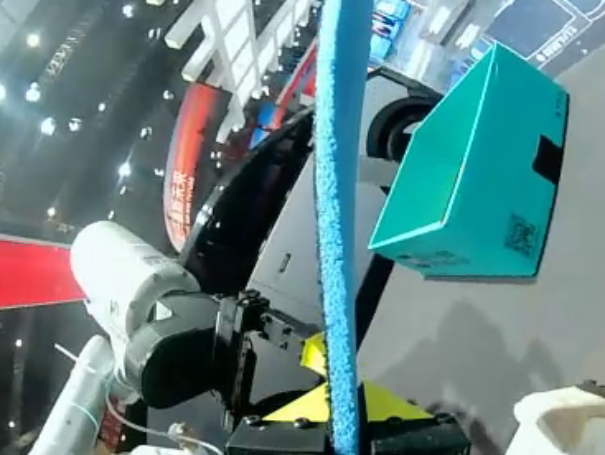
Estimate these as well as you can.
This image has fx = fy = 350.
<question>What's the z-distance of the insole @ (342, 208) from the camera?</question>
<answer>about 7.9 cm</answer>
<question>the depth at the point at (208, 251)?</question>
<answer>about 271.5 cm</answer>
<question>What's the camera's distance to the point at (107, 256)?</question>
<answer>about 34.0 cm</answer>
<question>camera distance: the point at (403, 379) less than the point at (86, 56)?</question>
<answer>yep</answer>
